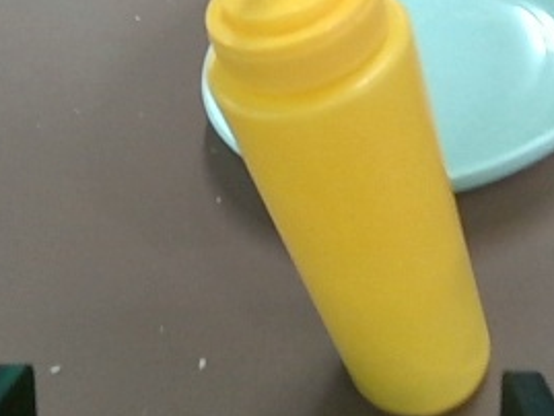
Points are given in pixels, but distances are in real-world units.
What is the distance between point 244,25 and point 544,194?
0.180m

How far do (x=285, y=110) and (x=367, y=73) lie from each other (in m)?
0.018

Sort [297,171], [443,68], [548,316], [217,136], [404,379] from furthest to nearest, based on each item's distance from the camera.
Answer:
[217,136], [443,68], [548,316], [404,379], [297,171]

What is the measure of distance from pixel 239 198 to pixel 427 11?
137 mm

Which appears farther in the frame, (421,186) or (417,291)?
(417,291)

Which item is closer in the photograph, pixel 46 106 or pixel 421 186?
pixel 421 186

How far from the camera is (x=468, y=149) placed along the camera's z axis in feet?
1.038

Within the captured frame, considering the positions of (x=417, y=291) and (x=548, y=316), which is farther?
(x=548, y=316)

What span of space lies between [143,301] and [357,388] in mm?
99

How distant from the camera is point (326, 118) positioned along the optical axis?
0.534 ft

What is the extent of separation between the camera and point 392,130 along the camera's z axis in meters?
0.173

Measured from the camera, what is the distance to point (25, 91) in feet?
1.509

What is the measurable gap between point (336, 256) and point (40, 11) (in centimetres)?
39.3

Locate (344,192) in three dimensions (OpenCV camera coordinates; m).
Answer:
(0.015, -0.004, 0.180)

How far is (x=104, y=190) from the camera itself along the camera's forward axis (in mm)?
381

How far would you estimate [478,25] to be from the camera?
370 mm

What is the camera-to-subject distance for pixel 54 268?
0.356m

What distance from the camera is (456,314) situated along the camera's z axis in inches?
8.94

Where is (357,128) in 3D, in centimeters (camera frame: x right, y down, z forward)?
(1.7, -1.7, 16.7)

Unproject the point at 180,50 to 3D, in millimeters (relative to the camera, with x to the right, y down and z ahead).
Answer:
(-54, -89, 443)

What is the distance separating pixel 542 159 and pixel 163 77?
21.0cm

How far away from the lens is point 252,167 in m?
0.187

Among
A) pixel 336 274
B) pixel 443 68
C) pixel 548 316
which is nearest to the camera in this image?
pixel 336 274
